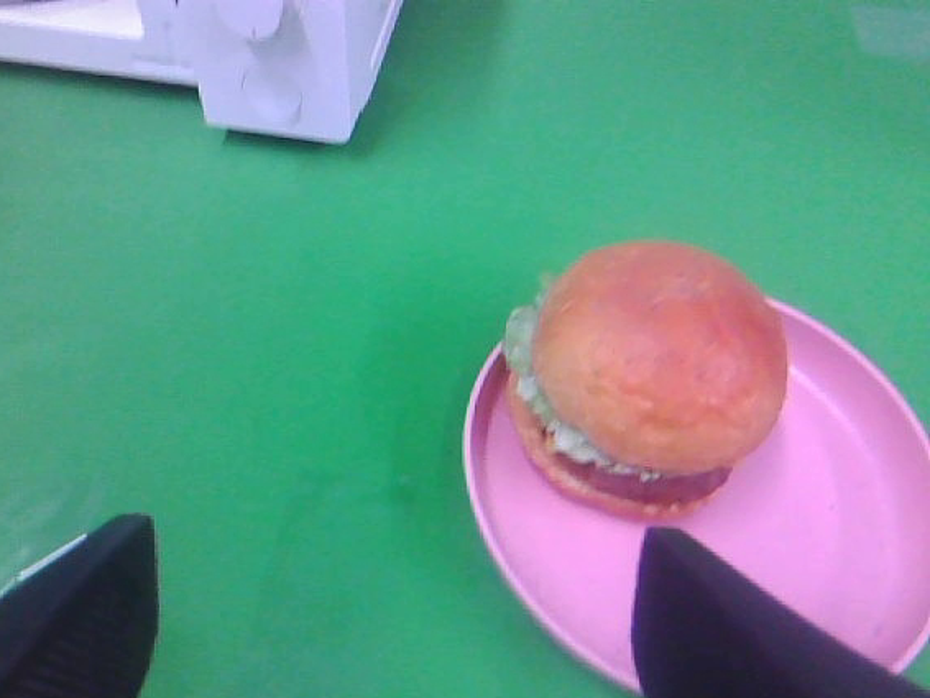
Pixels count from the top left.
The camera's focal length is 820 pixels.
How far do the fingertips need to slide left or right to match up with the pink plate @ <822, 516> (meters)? Right 0.184 meters
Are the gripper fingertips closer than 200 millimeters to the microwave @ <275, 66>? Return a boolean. False
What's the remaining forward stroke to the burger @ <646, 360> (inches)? 6.9 inches
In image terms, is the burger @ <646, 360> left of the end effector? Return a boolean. False
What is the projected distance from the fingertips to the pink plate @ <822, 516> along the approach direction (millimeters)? 205 millimeters
